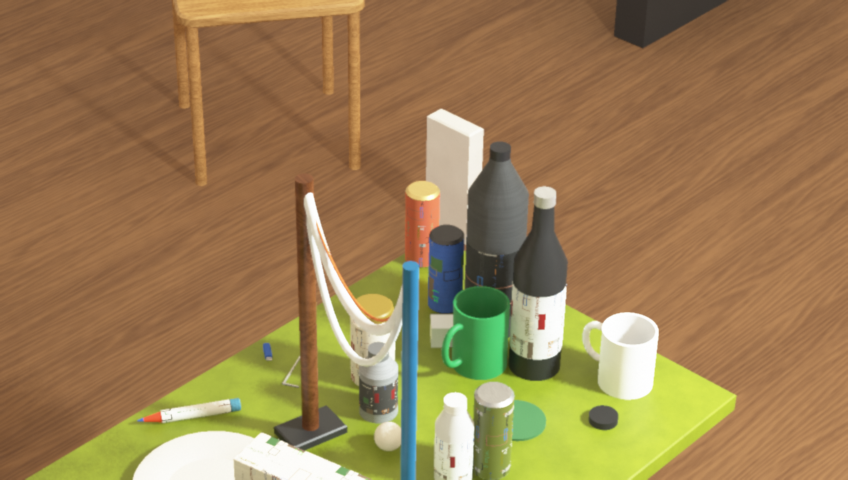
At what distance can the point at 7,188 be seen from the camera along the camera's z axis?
173.36 inches

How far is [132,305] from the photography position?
401.9 cm

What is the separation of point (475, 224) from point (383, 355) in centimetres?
41.5

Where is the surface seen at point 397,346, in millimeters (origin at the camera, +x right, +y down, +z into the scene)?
(-39, 158, 2699)

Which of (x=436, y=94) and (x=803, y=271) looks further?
(x=436, y=94)

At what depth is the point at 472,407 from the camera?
101.78 inches

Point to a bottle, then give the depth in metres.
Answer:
(495,223), 2.597 metres

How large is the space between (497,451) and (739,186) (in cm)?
218.3

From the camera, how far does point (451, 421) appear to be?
7.838 ft

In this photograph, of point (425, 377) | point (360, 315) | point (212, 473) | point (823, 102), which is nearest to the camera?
point (360, 315)

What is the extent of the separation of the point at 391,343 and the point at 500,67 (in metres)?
2.787

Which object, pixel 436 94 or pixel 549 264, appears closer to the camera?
pixel 549 264

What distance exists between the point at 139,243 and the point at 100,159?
0.393 meters

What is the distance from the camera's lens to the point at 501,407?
7.822ft

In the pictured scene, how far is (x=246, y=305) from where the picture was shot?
4.026 metres

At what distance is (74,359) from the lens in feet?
12.657

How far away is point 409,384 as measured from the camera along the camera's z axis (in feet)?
7.264

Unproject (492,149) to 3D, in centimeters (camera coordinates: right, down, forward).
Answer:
(9.7, -12.8, 257.0)
